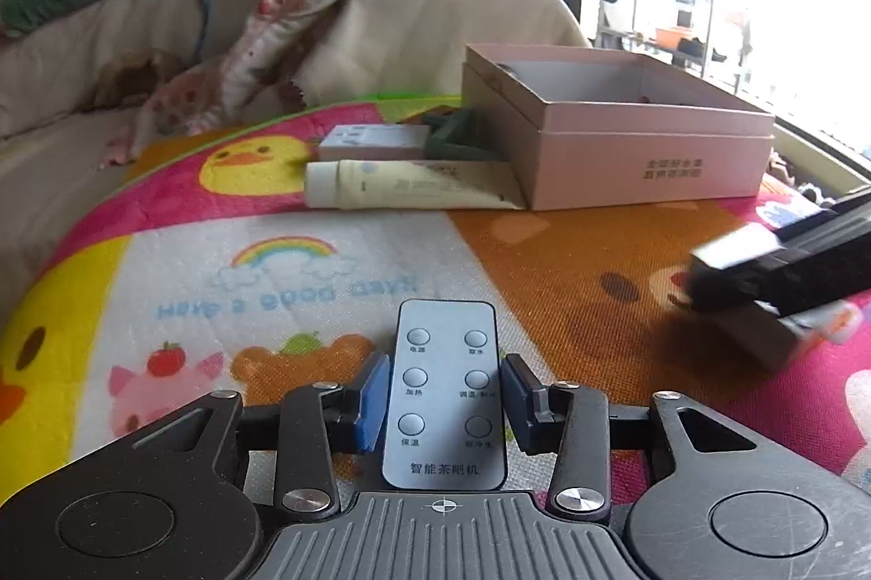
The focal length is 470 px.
If objects were handed over in order from the top of the image to the bottom, which of the cream tube at pixel (346, 183) or the grey remote at pixel (446, 441) would be handed over last? The grey remote.
Assuming identical actual sizes, which would cover more pixels: the grey remote at pixel (446, 441) or the cream tube at pixel (346, 183)? The grey remote.
Using a depth slice that isolates whichever of the grey remote at pixel (446, 441) and the cream tube at pixel (346, 183) is nearer, would the slice exclude the cream tube at pixel (346, 183)? Yes.
